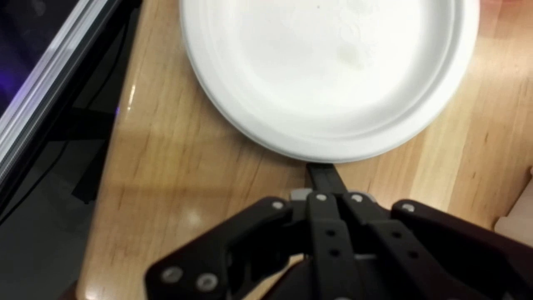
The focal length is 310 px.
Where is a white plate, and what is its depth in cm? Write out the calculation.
Pixel: (333, 75)
Edge pixels: (198, 81), (460, 81)
Apparent span = 460 − 198 = 262 px
Real span ≈ 13.8 cm
Distance = focal length × real span / apparent span = 310 × 13.8 / 262 = 16.3 cm
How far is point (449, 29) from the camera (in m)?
0.165
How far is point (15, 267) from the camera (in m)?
1.116
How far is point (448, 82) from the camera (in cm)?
16.1
